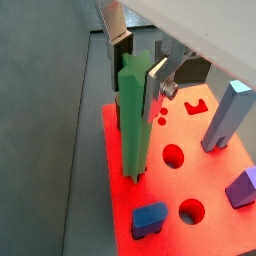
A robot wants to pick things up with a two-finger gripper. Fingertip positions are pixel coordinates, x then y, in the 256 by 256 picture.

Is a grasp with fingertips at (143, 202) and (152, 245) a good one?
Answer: Yes

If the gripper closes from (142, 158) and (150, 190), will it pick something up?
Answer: No

